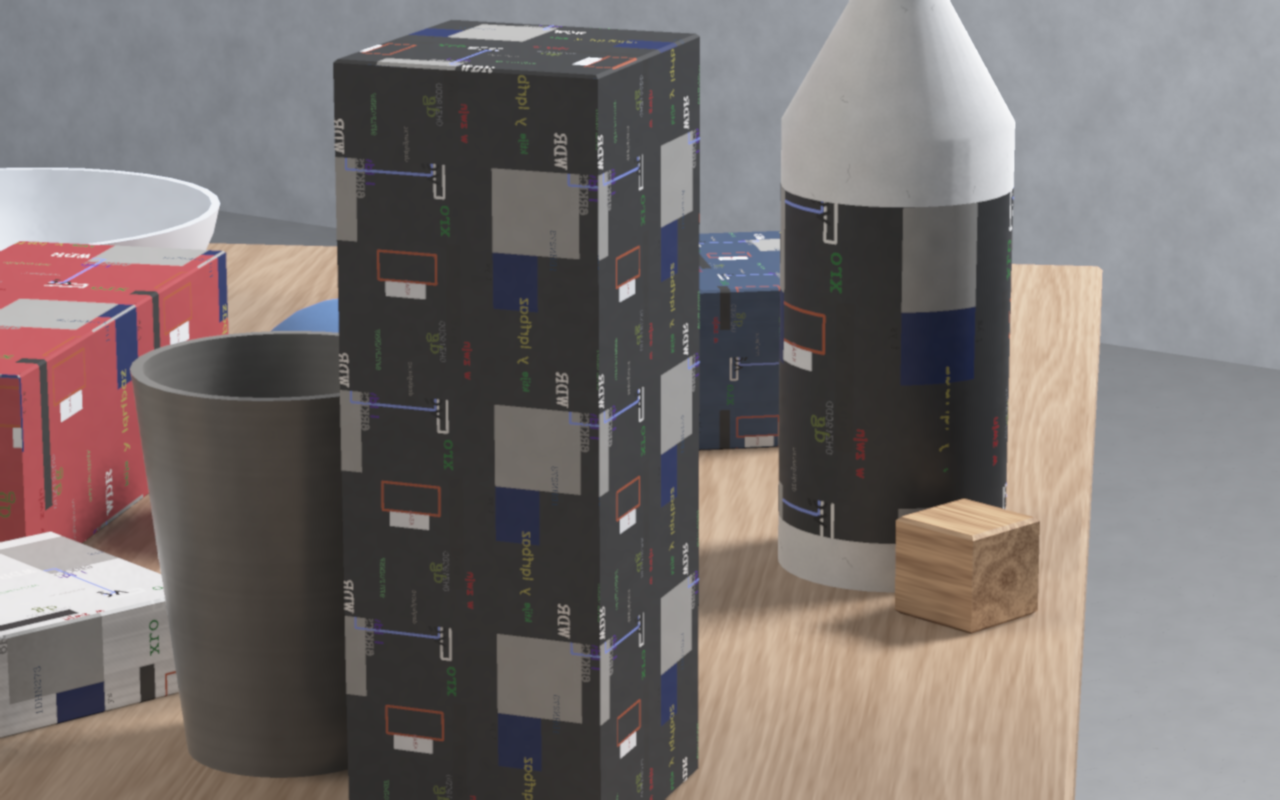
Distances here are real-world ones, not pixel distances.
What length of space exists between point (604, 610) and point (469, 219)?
9.9cm

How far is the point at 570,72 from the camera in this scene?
0.872 meters

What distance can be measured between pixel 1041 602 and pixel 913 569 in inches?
1.77

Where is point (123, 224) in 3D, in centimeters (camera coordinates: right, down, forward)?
(-20.3, -6.9, 148.4)

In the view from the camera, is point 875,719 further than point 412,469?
Yes

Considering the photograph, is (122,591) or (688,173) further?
(122,591)

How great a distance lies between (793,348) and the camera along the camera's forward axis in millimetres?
1129

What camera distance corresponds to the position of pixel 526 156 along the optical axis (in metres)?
0.878

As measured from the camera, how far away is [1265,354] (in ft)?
13.954

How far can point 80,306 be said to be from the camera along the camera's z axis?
3.969ft

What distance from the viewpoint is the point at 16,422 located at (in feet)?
3.686

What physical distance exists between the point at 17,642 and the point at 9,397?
141mm

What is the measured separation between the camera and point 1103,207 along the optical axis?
14.226 ft

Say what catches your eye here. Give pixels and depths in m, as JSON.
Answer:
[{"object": "cup", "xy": [251, 544], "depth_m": 0.950}]

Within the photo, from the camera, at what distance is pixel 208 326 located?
1.280 metres

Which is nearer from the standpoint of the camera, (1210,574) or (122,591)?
(122,591)

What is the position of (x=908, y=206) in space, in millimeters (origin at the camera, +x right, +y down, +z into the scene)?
(78, -56, 1099)

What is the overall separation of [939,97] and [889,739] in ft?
0.672
